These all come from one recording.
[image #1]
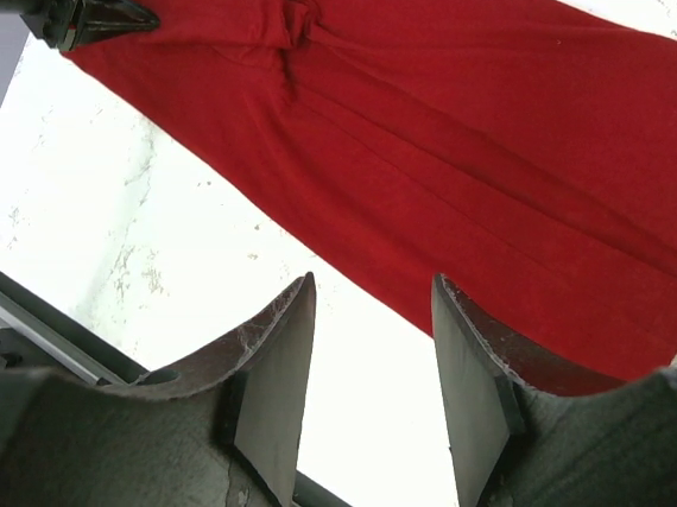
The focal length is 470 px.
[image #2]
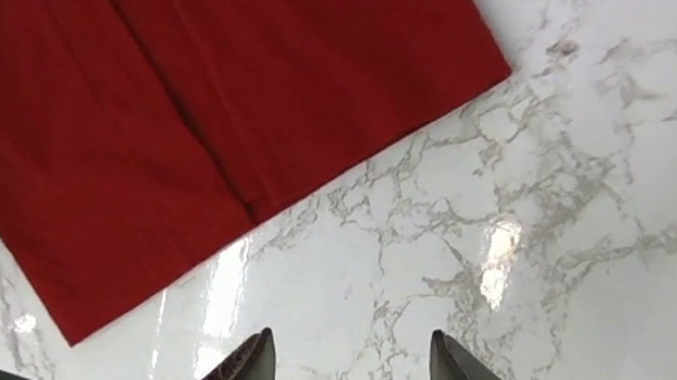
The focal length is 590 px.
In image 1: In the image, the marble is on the left.
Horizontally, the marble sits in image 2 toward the right.
